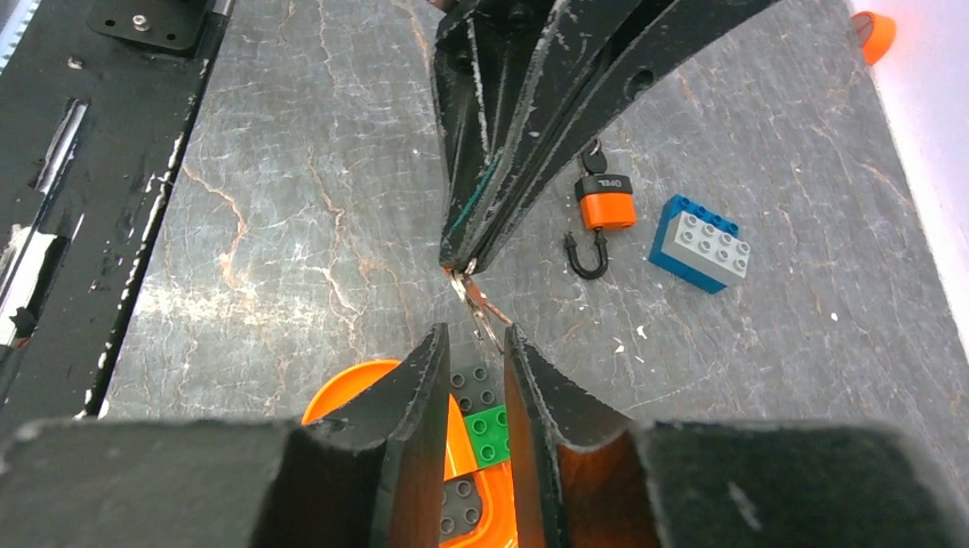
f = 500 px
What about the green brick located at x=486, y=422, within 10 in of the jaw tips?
yes
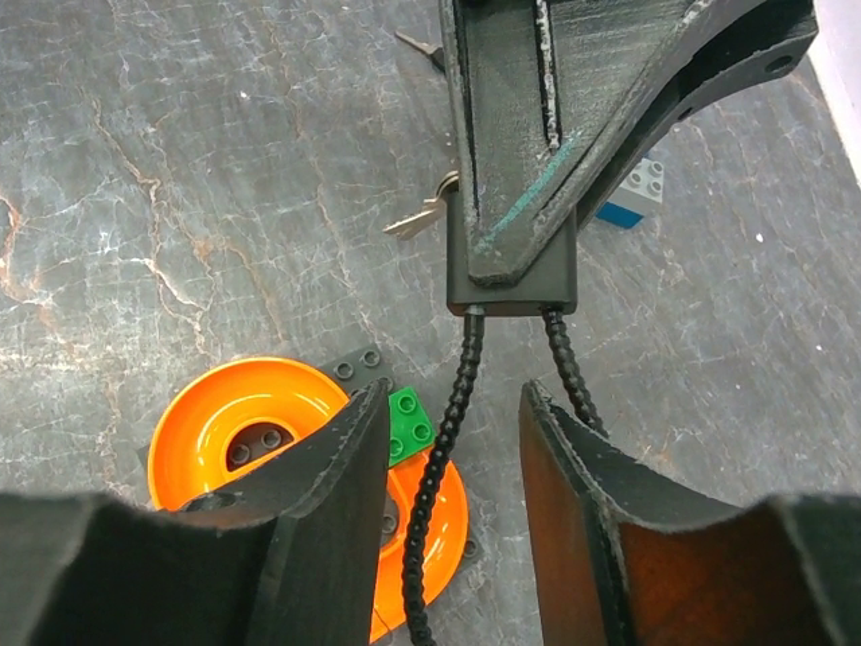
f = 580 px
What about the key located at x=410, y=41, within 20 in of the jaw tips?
yes
